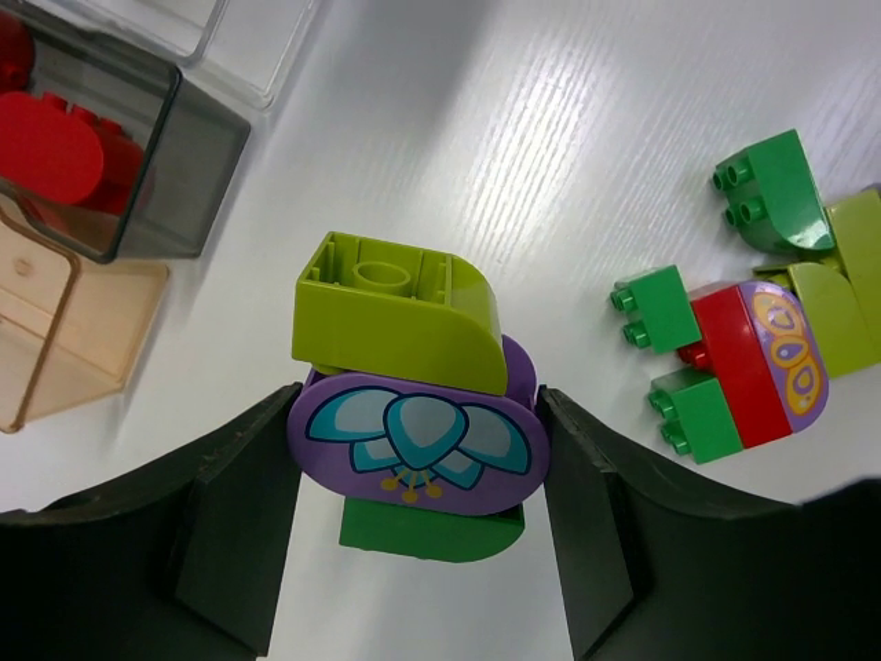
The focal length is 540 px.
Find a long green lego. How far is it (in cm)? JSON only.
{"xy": [766, 182], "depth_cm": 20.4}
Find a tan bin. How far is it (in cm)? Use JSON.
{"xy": [77, 316], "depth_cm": 21.8}
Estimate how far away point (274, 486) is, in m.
0.119
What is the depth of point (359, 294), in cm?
11.2
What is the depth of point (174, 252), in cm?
24.3
